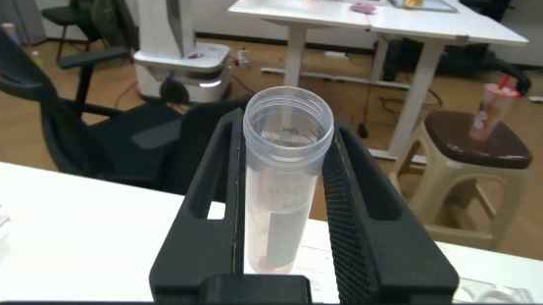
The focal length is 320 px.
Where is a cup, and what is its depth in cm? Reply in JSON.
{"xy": [499, 99], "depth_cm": 95.7}
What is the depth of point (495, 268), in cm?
38.3
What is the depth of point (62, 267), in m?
0.363
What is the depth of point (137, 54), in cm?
201.0
